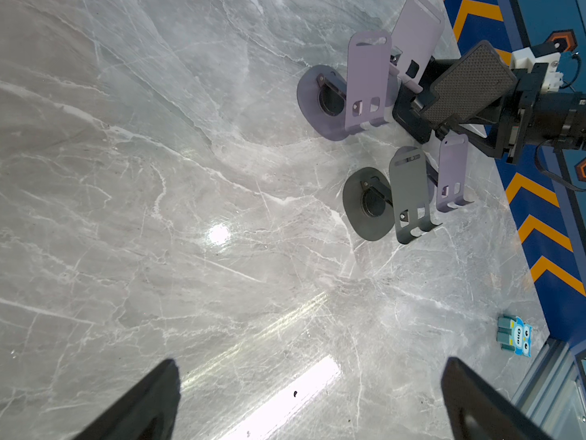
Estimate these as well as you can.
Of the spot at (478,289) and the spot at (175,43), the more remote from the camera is the spot at (478,289).
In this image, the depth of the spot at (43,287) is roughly 0.195m.
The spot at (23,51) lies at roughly 0.207m from the camera.
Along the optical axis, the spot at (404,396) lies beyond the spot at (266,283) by 0.055m.
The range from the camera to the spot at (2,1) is 0.205m.
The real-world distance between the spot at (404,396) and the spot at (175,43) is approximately 0.424m.
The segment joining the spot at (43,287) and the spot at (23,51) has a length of 0.157m.
